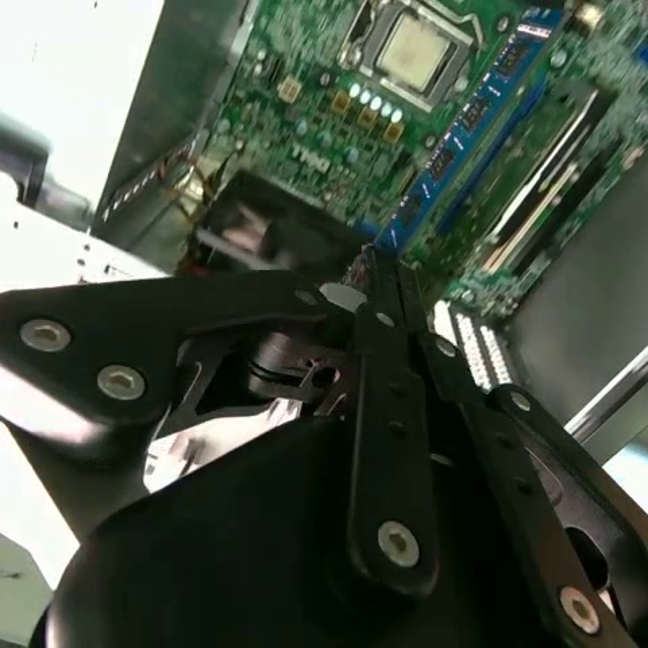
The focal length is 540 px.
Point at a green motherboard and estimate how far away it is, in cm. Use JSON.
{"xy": [350, 97], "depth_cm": 32.3}
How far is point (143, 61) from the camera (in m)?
0.19
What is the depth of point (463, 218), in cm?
32.9
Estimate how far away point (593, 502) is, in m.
0.10
